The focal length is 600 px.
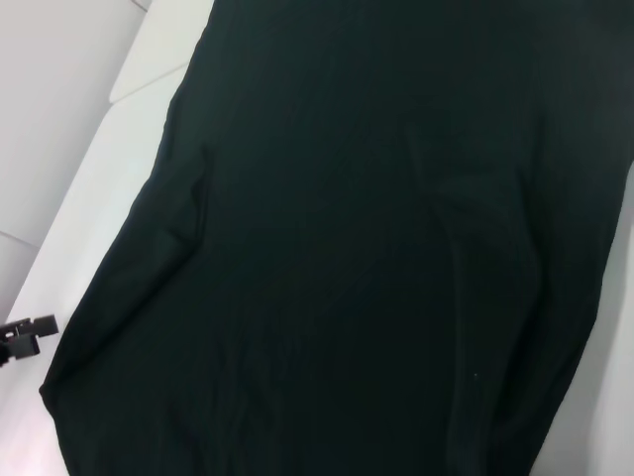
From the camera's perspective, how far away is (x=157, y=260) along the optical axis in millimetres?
504

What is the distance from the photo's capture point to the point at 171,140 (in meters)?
0.598

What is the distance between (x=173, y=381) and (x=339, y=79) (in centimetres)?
24.0

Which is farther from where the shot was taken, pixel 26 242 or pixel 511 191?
pixel 26 242

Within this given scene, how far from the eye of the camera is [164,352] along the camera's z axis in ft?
1.446

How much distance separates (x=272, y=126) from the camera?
1.537 ft

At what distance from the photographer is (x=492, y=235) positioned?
278 mm

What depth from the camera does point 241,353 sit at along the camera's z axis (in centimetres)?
37.5

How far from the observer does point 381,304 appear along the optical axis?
0.308 metres

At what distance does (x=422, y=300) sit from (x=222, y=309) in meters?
0.170

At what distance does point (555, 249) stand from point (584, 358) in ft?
0.155

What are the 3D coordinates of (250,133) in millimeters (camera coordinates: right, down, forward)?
(-60, -87, 491)

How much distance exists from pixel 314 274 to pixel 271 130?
0.515ft

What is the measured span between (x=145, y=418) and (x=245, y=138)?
9.00 inches

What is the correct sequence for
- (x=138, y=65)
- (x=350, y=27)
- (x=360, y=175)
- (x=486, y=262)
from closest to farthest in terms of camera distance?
(x=486, y=262)
(x=360, y=175)
(x=350, y=27)
(x=138, y=65)

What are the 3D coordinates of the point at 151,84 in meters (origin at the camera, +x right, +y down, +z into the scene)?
(-0.215, -0.194, 0.756)

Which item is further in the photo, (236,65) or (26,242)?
(26,242)

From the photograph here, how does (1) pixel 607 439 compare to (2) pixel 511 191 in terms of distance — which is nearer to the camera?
(1) pixel 607 439

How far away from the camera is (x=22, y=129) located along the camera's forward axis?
829mm

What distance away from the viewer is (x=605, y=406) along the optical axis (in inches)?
8.86

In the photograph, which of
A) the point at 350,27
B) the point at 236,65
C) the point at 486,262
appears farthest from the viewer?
the point at 236,65

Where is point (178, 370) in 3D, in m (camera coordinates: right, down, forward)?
(-0.100, 0.090, 0.417)

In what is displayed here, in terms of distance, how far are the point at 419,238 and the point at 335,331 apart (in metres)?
0.068
